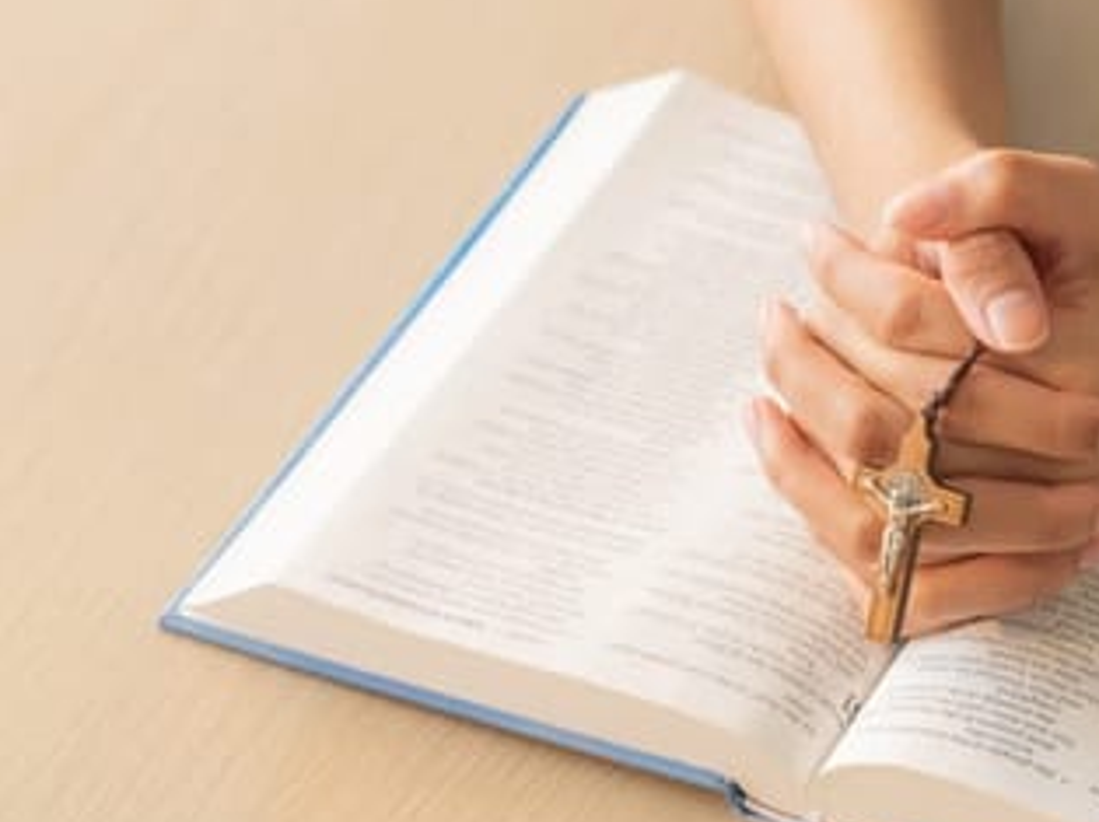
Operator: From this vantage point, how far off is the crucifix figure located at x=908, y=512, in centimetres? Digits only.
Robot: 111.9
